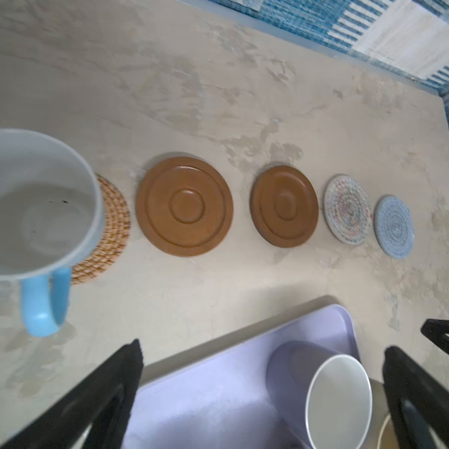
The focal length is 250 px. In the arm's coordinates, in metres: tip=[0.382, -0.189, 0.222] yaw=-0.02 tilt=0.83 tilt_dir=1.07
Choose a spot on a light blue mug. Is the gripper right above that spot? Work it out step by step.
Light blue mug: at (22, 165)
Where the gripper would land: (172, 312)
Offset right in the image ≈ -0.122 m
Offset up in the image ≈ 0.105 m
Image right, in the arm's axes = (cos(yaw), sin(yaw)) = (cos(-0.02), sin(-0.02)) = (1.000, -0.020)
Image up, in the arm's axes = (-sin(yaw), cos(yaw)) = (0.020, 1.000)
Move = offset right × image right + offset up × image up = -0.122 × (1.000, -0.020) + 0.105 × (0.020, 1.000) = (-0.120, 0.107) m
New position = tip + move = (0.382, -0.189) + (-0.120, 0.107) = (0.262, -0.082) m
Distance to move = √((-0.120)² + 0.107²) = 0.161 m
Lined up (within 0.02 m)? 0.161 ≥ 0.02, so no
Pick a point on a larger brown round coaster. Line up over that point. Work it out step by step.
Larger brown round coaster: at (184, 201)
Where the gripper would land: (172, 312)
Offset right in the image ≈ 0.003 m
Offset up in the image ≈ 0.114 m
Image right, in the arm's axes = (cos(yaw), sin(yaw)) = (cos(-0.02), sin(-0.02)) = (1.000, -0.020)
Image up, in the arm's axes = (-sin(yaw), cos(yaw)) = (0.020, 1.000)
Move = offset right × image right + offset up × image up = 0.003 × (1.000, -0.020) + 0.114 × (0.020, 1.000) = (0.005, 0.114) m
New position = tip + move = (0.382, -0.189) + (0.005, 0.114) = (0.387, -0.075) m
Distance to move = √(0.005² + 0.114²) = 0.114 m
Already lined up (within 0.02 m)? 0.114 ≥ 0.02, so no
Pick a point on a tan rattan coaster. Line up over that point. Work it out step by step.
Tan rattan coaster: at (101, 257)
Where the gripper would land: (172, 312)
Offset right in the image ≈ -0.071 m
Offset up in the image ≈ 0.051 m
Image right, in the arm's axes = (cos(yaw), sin(yaw)) = (cos(-0.02), sin(-0.02)) = (1.000, -0.020)
Image up, in the arm's axes = (-sin(yaw), cos(yaw)) = (0.020, 1.000)
Move = offset right × image right + offset up × image up = -0.071 × (1.000, -0.020) + 0.051 × (0.020, 1.000) = (-0.070, 0.052) m
New position = tip + move = (0.382, -0.189) + (-0.070, 0.052) = (0.312, -0.137) m
Distance to move = √((-0.070)² + 0.052²) = 0.087 m
Already lined up (within 0.02 m)? 0.087 ≥ 0.02, so no
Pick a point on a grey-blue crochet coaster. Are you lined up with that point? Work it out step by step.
Grey-blue crochet coaster: at (393, 220)
Where the gripper would land: (172, 312)
Offset right in the image ≈ 0.374 m
Offset up in the image ≈ 0.132 m
Image right, in the arm's axes = (cos(yaw), sin(yaw)) = (cos(-0.02), sin(-0.02)) = (1.000, -0.020)
Image up, in the arm's axes = (-sin(yaw), cos(yaw)) = (0.020, 1.000)
Move = offset right × image right + offset up × image up = 0.374 × (1.000, -0.020) + 0.132 × (0.020, 1.000) = (0.377, 0.125) m
New position = tip + move = (0.382, -0.189) + (0.377, 0.125) = (0.759, -0.064) m
Distance to move = √(0.377² + 0.125²) = 0.397 m
Lined up (within 0.02 m)? 0.397 ≥ 0.02, so no
